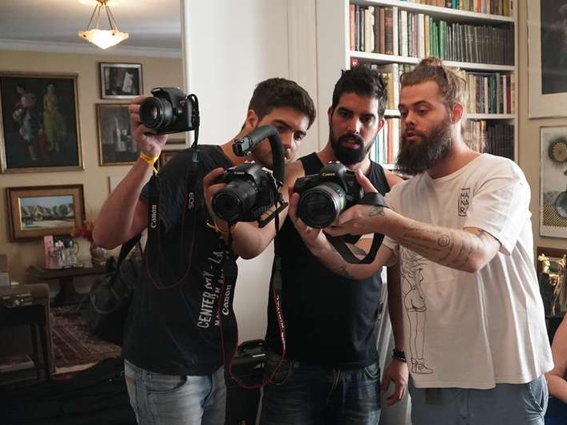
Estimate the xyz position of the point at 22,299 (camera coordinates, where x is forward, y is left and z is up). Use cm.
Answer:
(373, 165, -55)

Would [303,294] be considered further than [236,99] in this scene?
No

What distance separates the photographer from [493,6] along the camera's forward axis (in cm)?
302

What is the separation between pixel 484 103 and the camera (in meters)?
3.04

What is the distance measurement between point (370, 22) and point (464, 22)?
27.3 inches

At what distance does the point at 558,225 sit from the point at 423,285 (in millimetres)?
1927

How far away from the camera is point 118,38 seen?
412 centimetres

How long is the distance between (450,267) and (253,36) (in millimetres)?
1548

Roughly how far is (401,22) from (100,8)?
117 inches

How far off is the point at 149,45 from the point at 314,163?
4.93m

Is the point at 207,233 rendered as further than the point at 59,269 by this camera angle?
No

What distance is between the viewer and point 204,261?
1.32 metres

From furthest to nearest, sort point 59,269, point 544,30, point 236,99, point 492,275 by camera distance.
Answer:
point 59,269 > point 544,30 > point 236,99 > point 492,275

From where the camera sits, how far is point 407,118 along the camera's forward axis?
1.41m

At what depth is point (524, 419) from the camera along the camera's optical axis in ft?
4.20

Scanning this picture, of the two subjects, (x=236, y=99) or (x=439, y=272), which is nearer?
(x=439, y=272)

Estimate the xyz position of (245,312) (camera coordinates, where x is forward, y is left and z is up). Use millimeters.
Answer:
(2442, 157, -415)

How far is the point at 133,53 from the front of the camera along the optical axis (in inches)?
242

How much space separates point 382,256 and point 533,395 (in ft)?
1.49

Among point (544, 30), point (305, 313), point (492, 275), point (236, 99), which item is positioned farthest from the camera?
point (544, 30)

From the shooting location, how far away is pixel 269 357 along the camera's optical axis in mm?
1598

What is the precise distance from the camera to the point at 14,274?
19.2ft

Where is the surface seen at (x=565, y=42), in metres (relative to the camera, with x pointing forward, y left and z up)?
(2.87, -1.38, 0.83)
